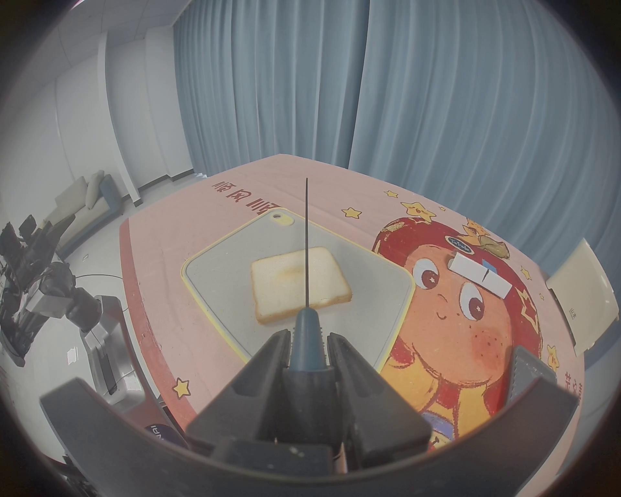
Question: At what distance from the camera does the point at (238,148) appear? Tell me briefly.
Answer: That's 58.0 inches.

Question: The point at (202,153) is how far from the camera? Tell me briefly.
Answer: About 79.9 inches from the camera.

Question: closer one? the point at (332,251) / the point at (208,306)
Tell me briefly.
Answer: The point at (208,306) is closer to the camera.

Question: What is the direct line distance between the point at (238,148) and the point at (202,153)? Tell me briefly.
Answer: The distance is about 44.3 inches.

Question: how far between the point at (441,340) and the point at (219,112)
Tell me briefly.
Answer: Looks like 87.4 inches.

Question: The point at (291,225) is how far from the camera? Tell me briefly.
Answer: About 10.3 inches.

